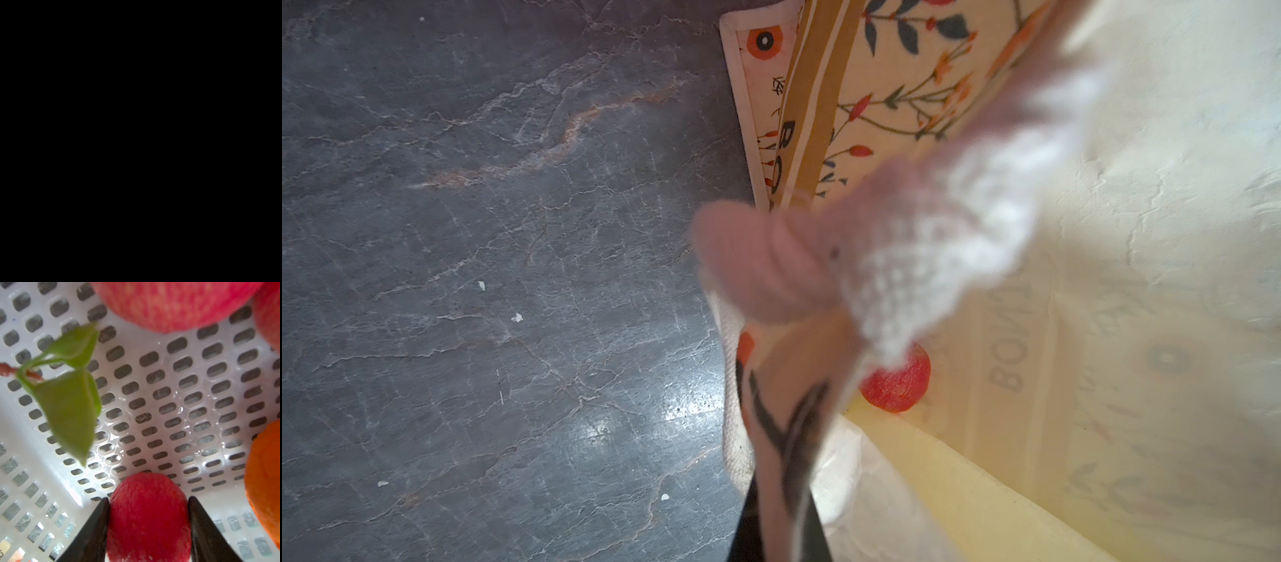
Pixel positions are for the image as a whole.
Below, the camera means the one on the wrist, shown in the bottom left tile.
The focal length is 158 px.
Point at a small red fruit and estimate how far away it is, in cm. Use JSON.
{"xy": [148, 524], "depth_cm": 7.4}
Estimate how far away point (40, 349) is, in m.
0.09
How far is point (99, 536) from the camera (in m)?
0.07
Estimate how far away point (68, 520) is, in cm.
12.4
